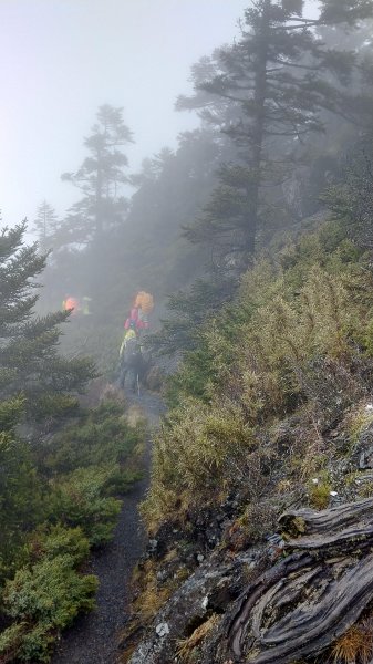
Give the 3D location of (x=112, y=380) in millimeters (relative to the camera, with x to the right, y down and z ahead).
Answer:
(-4415, 2866, 24562)

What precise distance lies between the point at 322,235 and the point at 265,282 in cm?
253

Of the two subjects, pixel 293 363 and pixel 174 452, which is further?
pixel 174 452

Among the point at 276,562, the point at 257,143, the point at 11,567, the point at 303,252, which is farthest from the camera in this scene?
the point at 257,143

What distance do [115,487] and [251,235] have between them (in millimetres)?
15259

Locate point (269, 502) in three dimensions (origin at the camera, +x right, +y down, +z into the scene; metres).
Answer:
(1.01, 2.07, 5.00)

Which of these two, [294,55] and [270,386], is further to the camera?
[294,55]

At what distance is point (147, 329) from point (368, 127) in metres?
18.8

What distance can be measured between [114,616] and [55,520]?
2.75m

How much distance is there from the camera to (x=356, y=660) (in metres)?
2.69

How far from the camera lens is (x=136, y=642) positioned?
18.5 feet

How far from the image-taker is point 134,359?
77.5 feet

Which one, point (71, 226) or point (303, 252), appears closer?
point (303, 252)

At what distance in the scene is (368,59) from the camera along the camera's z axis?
23953 mm

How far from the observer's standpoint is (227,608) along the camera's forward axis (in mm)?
4121

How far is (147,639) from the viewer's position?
5.20 meters

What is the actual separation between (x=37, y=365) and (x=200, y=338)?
6.12m

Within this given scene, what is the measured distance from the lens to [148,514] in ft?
26.0

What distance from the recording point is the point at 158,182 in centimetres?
4488

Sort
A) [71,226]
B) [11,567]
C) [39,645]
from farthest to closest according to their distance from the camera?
[71,226] → [11,567] → [39,645]

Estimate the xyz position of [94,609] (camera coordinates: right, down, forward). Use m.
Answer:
(-1.48, 4.48, 6.66)

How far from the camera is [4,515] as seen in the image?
27.9ft

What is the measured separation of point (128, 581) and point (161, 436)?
9.25ft
